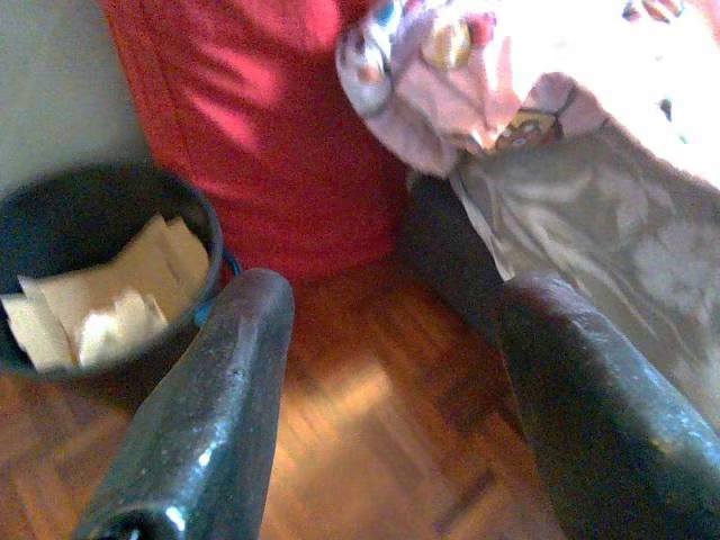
Query: is the spot at pixel [527, 29] closer than 100 cm to the camera
Result: yes
Query: What depth does the camera see the spot at pixel [525, 48] at? I need it in cm. A rough figure will do. Digits only.
Result: 47
Query: Depth comparison between the spot at pixel [635, 42] and the spot at pixel [158, 126]: which is farther?
Result: spot at pixel [158, 126]
Query: How far apart are the spot at pixel [635, 42] and the spot at pixel [527, 29] in real space, point to point? I need it in cm. A rough figure will do. Digits only.
Result: 11
Query: Give me the depth of the spot at pixel [682, 363]. I need it in cm. A rough figure will do. Digits only.
Result: 49
